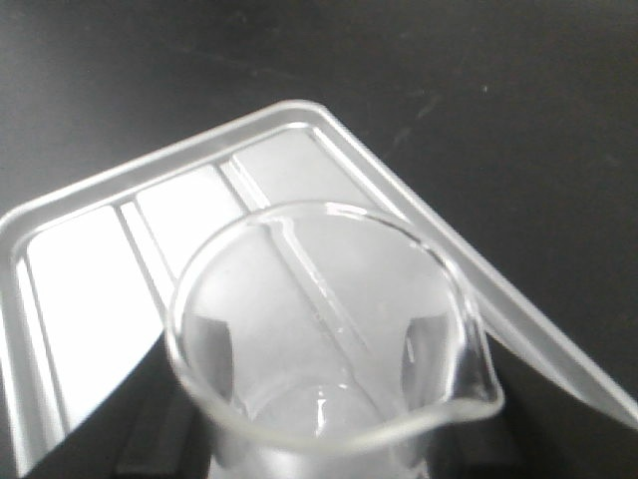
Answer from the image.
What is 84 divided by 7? Twelve
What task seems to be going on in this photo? The gripper seems to be picking up or placing a clear container over a tray.
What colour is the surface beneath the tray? The surface is black.
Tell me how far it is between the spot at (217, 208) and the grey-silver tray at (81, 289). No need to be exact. approx 6 centimeters
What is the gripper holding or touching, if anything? A clear beaker with a spout
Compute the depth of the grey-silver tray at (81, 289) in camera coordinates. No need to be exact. The camera is 17 centimeters from the grey-silver tray at (81, 289).
